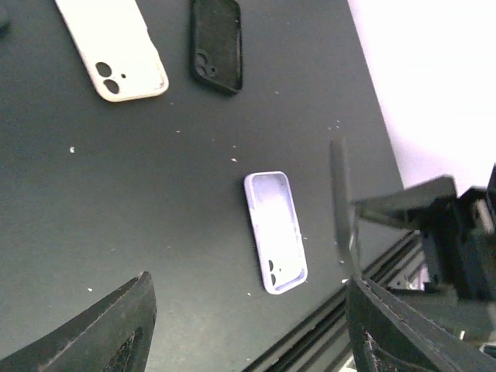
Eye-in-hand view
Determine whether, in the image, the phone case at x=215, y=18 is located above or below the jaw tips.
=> above
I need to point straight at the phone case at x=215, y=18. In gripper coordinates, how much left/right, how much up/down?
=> 5.0 centimeters left and 10.1 centimeters up
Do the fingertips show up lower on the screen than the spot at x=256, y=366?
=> no
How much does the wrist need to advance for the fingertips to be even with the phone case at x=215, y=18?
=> 38.6 centimeters
